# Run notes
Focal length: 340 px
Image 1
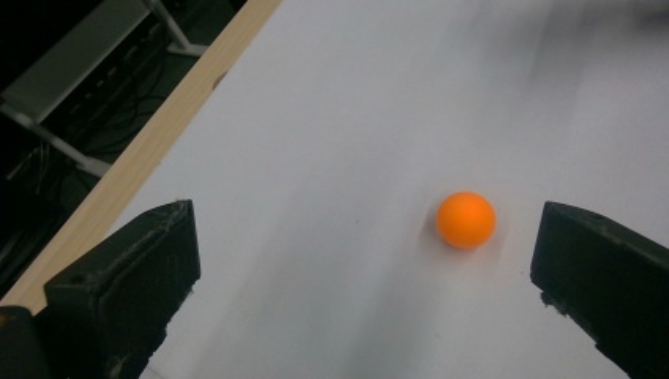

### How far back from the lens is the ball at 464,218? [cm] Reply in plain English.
It's roughly 23.0 cm from the lens.

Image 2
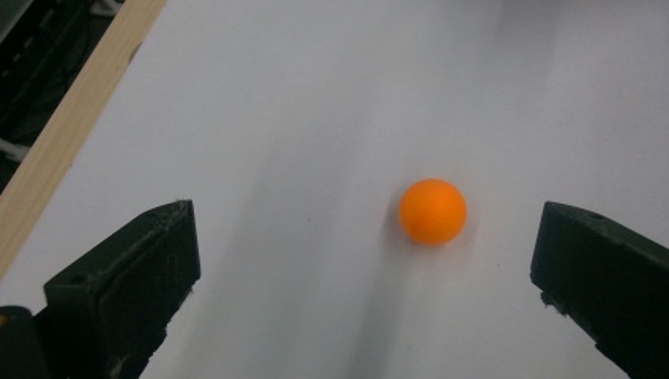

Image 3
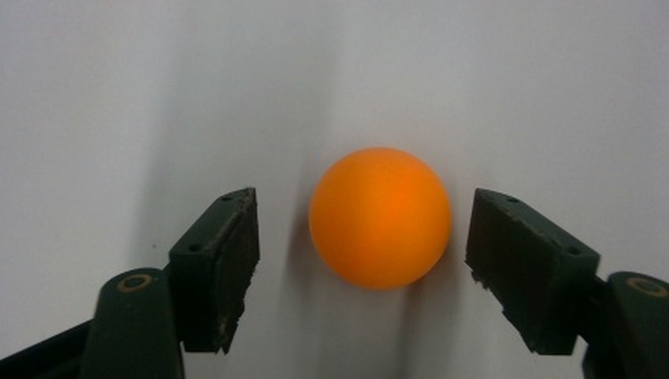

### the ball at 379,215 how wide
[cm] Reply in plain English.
It's about 3.8 cm across.

